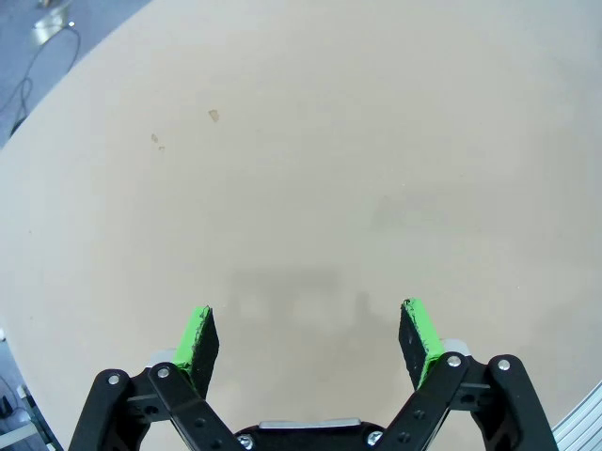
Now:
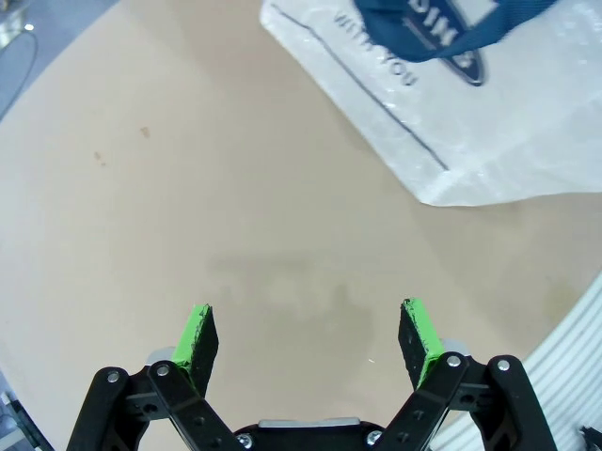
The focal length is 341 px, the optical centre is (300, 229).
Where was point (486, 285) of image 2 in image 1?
[575, 304]
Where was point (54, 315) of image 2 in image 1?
[86, 313]
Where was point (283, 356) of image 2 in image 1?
[361, 378]
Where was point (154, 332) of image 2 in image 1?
hidden
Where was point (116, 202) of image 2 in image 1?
[173, 189]
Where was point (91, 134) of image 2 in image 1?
[148, 112]
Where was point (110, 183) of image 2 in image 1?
[168, 167]
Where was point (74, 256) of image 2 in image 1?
[117, 248]
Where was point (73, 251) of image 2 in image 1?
[117, 242]
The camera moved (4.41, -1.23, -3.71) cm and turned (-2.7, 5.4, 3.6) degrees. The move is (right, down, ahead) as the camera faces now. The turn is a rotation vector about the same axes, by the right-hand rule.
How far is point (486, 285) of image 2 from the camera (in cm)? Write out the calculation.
Same point in image 1: (575, 304)
Lens distortion: too large to triangulate
Depth: about 27.3 cm
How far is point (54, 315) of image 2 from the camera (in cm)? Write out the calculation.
Same point in image 1: (86, 313)
Lens distortion: too large to triangulate
Depth: about 29.4 cm
